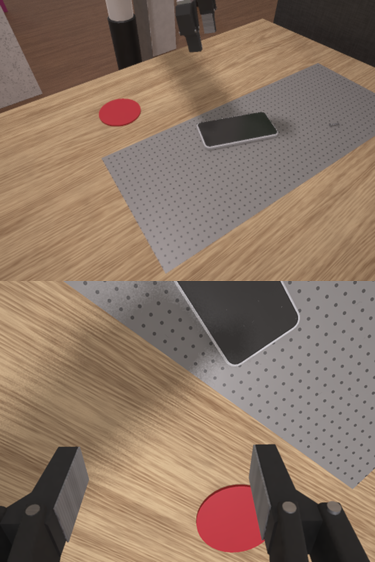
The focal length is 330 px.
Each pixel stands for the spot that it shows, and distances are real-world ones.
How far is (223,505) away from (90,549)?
15.4 centimetres

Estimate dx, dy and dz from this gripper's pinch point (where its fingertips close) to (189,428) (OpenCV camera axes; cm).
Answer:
(1.1, -1.2, 16.0)

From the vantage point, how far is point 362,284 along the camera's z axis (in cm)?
26.6

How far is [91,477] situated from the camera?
320 mm

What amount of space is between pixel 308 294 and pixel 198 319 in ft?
0.304

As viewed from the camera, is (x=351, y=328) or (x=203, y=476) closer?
(x=351, y=328)

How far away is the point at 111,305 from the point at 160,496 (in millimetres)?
189

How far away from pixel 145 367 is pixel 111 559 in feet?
0.726

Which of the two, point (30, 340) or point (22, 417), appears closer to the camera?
point (30, 340)

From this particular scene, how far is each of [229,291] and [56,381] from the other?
0.537 ft

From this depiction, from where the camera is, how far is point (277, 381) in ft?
0.962

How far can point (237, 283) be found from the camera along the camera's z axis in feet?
0.827

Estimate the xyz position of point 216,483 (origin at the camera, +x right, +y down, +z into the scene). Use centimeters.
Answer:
(3.0, 6.4, 33.2)

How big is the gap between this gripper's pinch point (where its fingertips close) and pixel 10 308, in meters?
0.202

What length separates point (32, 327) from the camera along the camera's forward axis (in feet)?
0.863

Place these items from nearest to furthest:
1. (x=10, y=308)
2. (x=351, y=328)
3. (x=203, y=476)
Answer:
(x=10, y=308) < (x=351, y=328) < (x=203, y=476)

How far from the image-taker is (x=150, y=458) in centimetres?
31.6

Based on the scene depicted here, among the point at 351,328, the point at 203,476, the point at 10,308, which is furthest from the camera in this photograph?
the point at 203,476

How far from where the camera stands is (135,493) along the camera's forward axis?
1.083 ft

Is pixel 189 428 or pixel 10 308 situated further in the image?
pixel 189 428

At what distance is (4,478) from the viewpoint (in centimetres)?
31.5

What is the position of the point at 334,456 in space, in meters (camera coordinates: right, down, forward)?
(0.148, 0.035, 0.327)

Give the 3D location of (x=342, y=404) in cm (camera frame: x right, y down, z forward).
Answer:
(14.6, -1.6, 30.6)

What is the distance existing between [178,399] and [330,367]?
0.458 ft

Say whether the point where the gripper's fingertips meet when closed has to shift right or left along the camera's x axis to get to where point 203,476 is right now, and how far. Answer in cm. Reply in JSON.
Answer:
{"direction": "right", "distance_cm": 2.5}

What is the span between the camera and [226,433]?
1.019 feet
